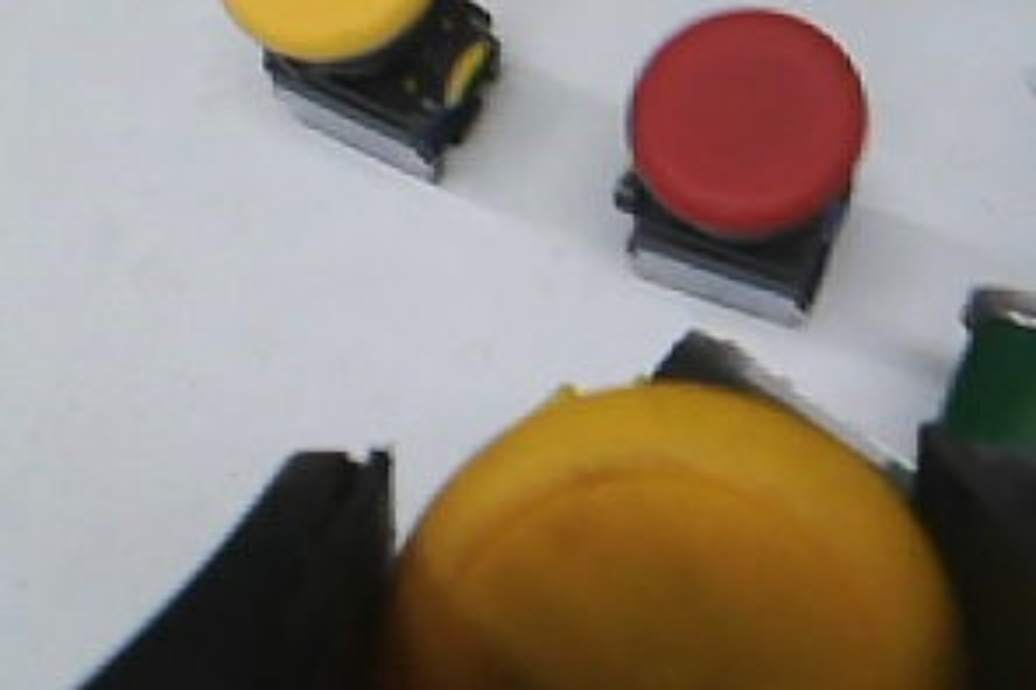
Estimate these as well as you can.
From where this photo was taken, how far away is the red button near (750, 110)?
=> I'd say 27.1 centimetres.
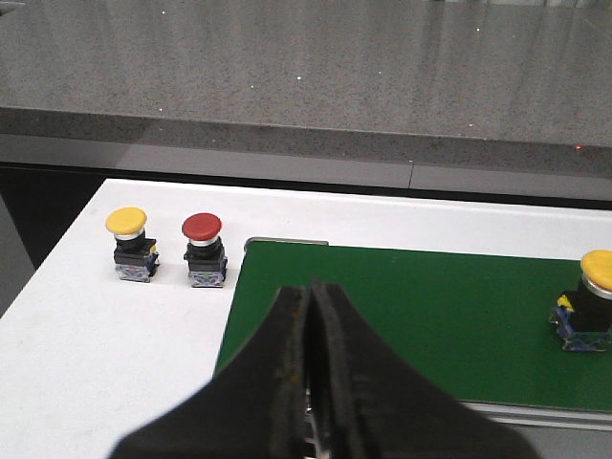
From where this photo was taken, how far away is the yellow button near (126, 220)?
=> I'd say 46.5 centimetres.
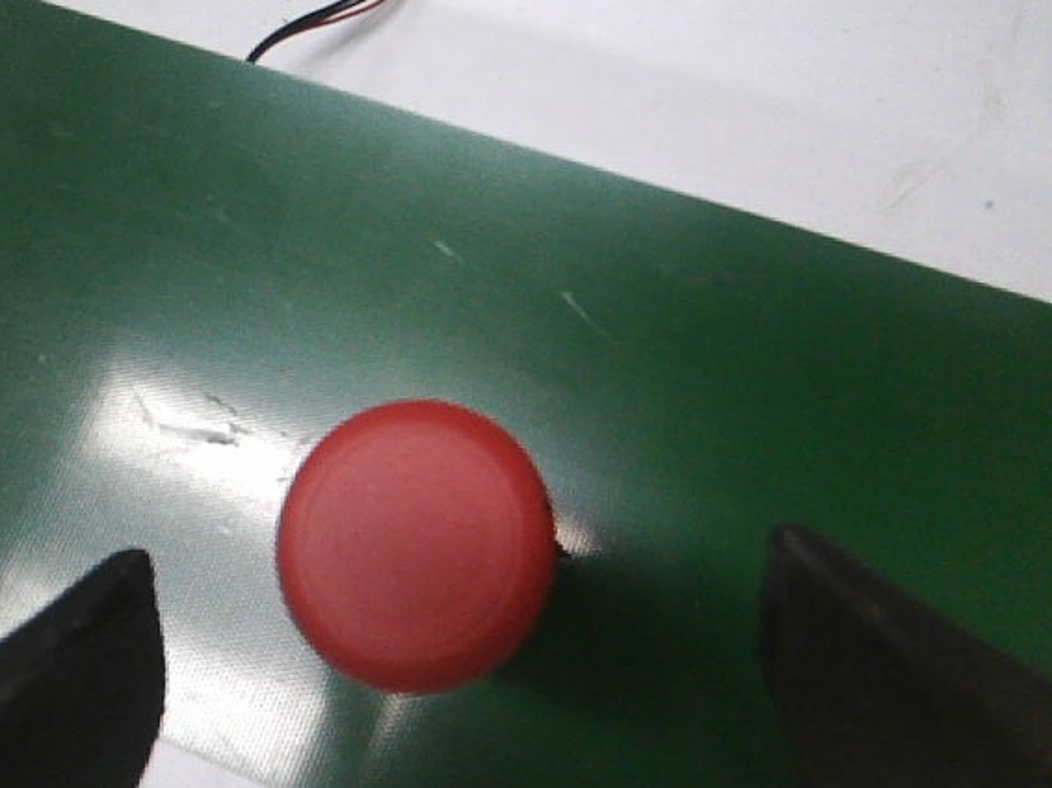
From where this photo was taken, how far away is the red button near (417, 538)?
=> I'd say 10.9 centimetres.
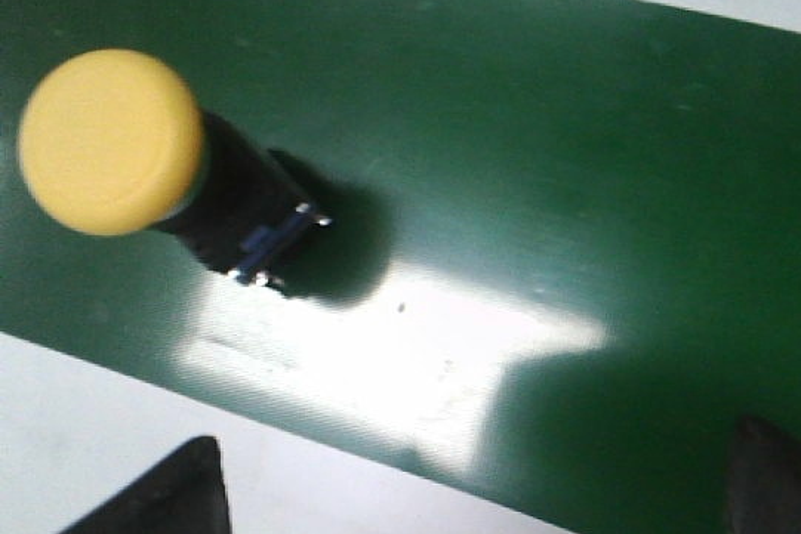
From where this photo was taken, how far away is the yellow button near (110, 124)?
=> I'd say 13.9 centimetres.
